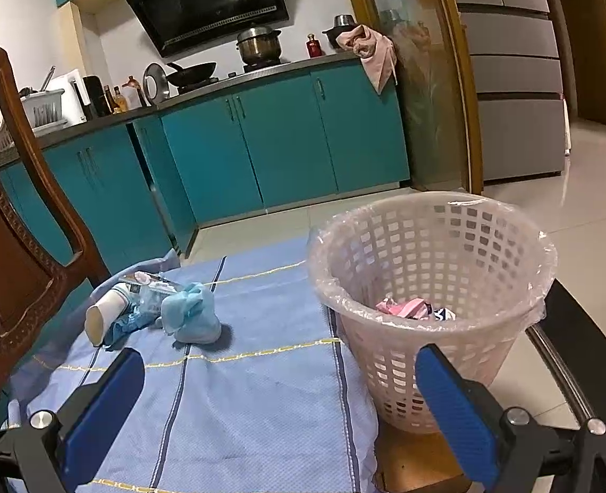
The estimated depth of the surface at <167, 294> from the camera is 38.8 centimetres.
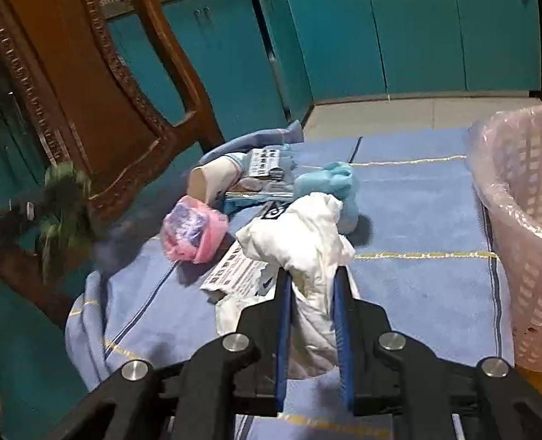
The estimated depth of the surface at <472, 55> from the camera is 126.2 centimetres.
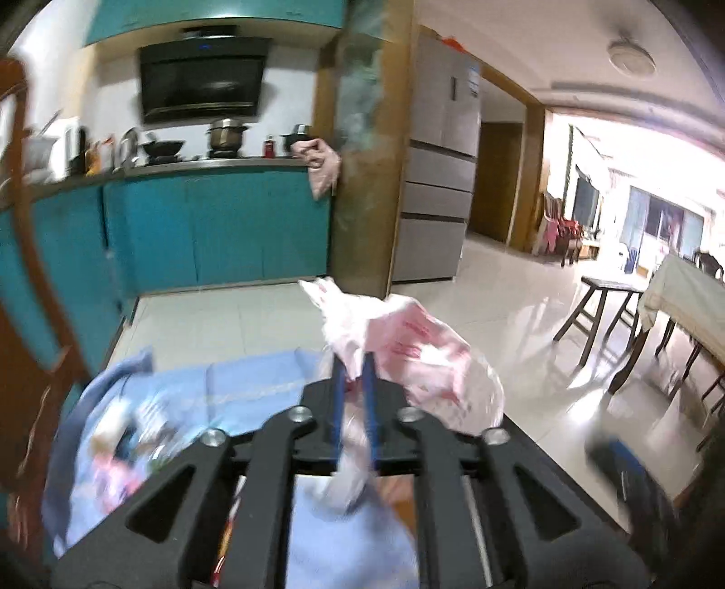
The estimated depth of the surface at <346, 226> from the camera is 155.9 centimetres.
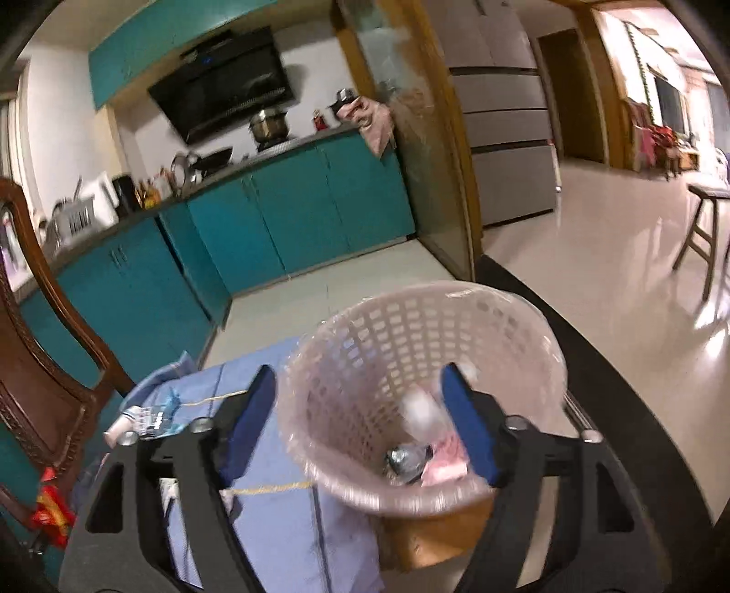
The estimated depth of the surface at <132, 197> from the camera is 105.8 centimetres.
